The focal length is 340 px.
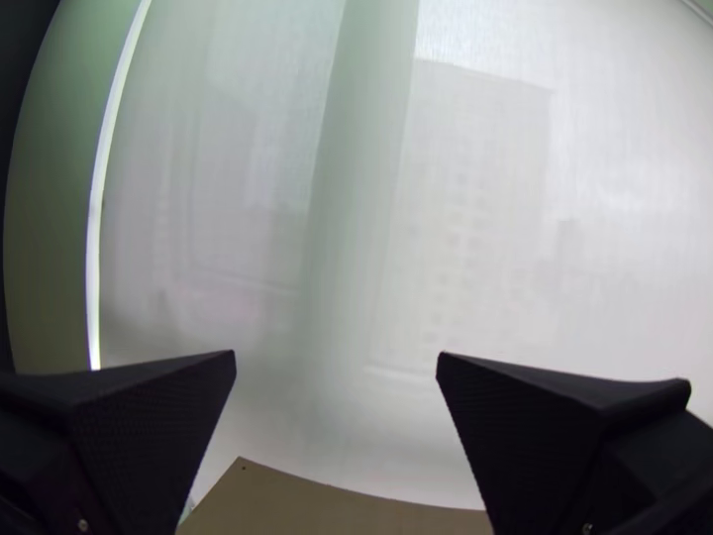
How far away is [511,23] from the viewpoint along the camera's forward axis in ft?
1.423

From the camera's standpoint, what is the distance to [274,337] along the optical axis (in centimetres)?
54.6

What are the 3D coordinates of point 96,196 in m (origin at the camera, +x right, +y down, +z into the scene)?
(-0.555, -0.157, 0.568)

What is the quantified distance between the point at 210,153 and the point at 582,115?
63.7 cm

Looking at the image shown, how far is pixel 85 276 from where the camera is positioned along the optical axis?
23.03 inches

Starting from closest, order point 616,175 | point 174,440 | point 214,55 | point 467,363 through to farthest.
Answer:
point 174,440
point 467,363
point 616,175
point 214,55

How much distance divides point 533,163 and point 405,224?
22.7 cm

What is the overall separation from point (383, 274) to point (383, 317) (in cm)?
6.6

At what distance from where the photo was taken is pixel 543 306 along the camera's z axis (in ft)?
1.581

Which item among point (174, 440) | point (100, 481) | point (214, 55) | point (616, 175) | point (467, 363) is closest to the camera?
point (100, 481)

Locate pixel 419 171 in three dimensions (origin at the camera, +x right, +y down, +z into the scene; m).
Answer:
(0.094, -0.141, 0.487)

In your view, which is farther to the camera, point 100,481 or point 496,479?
point 496,479

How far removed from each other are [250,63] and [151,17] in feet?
1.145

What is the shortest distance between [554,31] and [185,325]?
2.845ft

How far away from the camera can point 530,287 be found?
482 mm

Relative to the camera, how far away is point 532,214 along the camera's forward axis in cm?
47.0

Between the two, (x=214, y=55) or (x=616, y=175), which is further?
(x=214, y=55)

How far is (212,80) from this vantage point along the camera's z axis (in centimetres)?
51.1

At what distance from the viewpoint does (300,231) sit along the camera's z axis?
20.48 inches

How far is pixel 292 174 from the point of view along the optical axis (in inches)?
20.15

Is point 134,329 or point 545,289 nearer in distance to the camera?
point 545,289

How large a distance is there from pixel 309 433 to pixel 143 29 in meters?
0.930

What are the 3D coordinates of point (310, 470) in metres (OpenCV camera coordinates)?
(-0.082, 0.384, 0.563)
